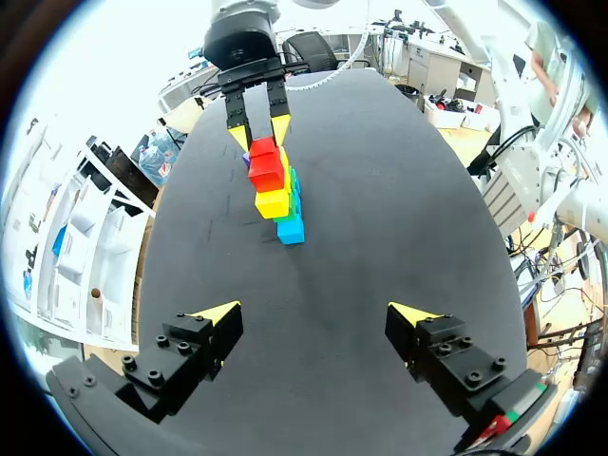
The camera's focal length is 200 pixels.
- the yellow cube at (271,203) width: 35 millimetres
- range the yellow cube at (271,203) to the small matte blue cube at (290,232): 59 millimetres
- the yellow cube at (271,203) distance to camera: 208 millimetres
